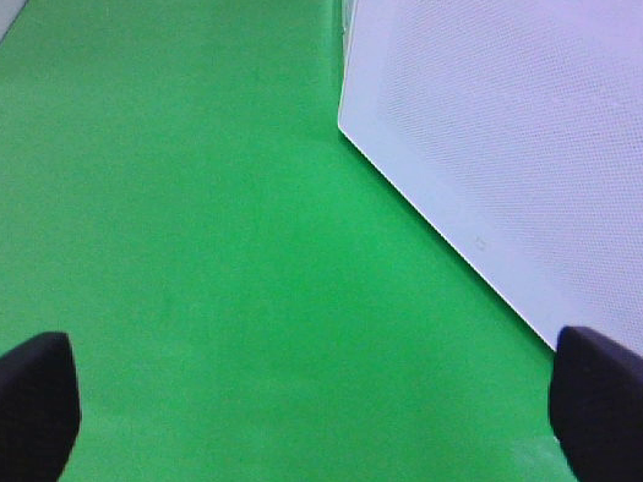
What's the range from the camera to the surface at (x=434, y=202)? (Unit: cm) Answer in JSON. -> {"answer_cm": 45.6}
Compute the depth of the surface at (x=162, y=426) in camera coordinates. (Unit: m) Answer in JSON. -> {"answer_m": 0.364}
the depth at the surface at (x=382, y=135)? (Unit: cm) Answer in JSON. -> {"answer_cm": 48.0}
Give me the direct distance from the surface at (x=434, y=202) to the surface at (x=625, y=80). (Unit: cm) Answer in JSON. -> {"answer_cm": 18.4}
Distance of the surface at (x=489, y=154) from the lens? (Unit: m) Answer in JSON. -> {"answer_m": 0.385}
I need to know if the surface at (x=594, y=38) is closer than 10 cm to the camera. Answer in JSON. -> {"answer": false}
